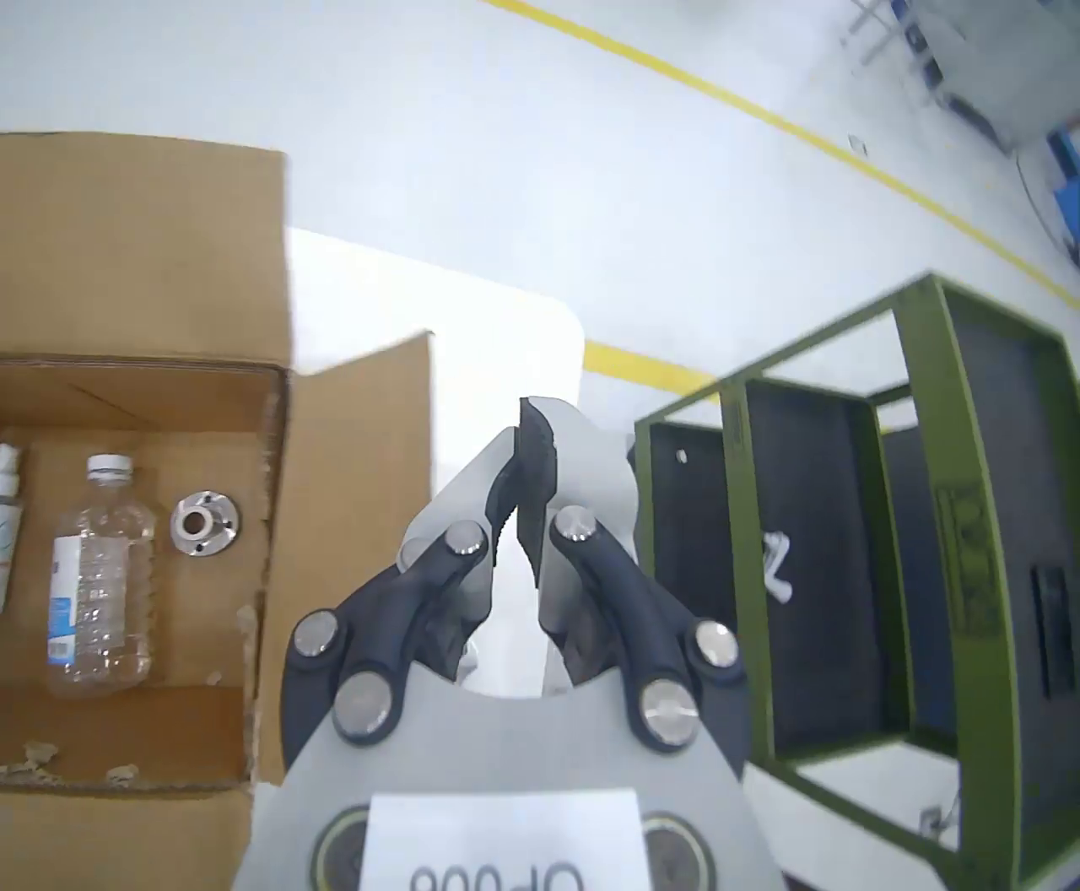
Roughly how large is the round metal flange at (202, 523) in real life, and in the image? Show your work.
Real span ≈ 5.5 cm
Edge pixels: (170, 523), (239, 523)
Span in pixels = 239 − 170 = 69 px
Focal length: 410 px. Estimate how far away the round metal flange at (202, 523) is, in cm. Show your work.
Distance = focal length × real span ÷ span in pixels = 410 × 5.5 ÷ 69 = 32.7 cm
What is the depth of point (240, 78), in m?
1.125
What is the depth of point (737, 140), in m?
1.698
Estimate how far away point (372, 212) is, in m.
1.145
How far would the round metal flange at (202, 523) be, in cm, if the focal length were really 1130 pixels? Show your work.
Distance = focal length × real span ÷ span in pixels = 1130 × 5.5 ÷ 69 = 90.1 cm
